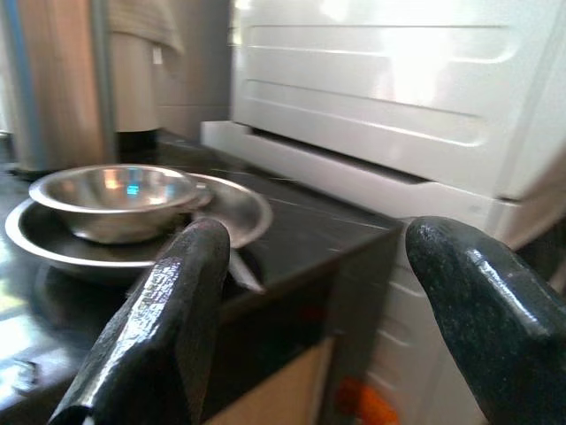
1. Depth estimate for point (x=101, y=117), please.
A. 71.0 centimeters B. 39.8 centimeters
B
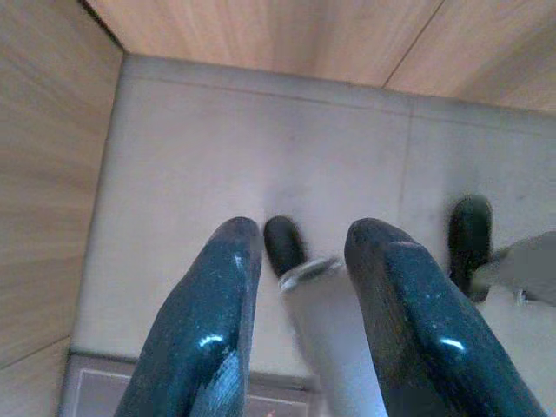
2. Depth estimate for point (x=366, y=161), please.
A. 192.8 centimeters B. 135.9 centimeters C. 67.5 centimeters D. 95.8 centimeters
C
